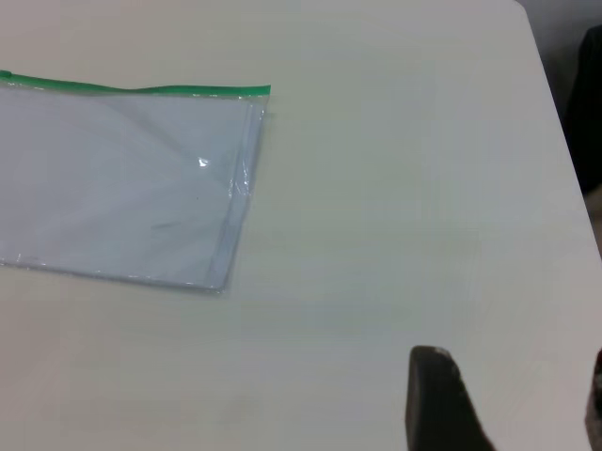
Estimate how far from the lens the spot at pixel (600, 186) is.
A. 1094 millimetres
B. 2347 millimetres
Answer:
A
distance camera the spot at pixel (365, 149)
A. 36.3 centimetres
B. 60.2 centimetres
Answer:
B
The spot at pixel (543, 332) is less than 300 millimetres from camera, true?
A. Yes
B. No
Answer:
B
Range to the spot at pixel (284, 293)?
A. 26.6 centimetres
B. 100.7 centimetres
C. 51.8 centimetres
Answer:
C
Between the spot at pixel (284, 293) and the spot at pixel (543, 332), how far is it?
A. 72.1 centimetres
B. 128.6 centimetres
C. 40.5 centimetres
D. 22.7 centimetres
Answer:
D
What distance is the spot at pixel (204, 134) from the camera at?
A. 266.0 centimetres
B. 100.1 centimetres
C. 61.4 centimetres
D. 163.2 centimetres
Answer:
C
